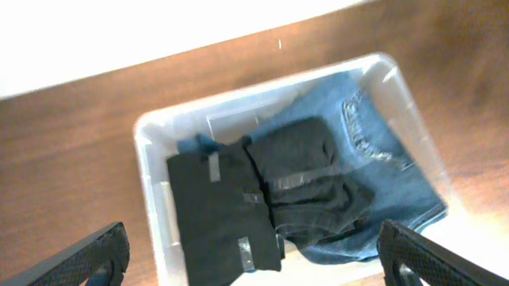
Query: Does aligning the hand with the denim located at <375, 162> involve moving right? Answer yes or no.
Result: yes
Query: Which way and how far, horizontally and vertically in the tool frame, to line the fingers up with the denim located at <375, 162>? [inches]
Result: 6.4 in to the right; 4.1 in down
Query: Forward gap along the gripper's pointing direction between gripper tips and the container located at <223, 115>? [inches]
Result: approx. 12.5 in
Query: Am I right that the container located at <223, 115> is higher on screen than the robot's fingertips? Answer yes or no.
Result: yes
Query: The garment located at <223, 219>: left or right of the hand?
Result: left
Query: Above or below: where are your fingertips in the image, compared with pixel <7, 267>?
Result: above
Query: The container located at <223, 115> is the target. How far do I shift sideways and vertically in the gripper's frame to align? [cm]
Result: 5.1 cm to the left; 6.8 cm down
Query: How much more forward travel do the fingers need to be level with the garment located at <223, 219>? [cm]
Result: approx. 18.0 cm
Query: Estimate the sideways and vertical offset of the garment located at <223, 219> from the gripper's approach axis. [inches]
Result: 1.6 in to the left; 6.2 in down
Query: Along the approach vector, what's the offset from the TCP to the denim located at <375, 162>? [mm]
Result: approx. 231 mm
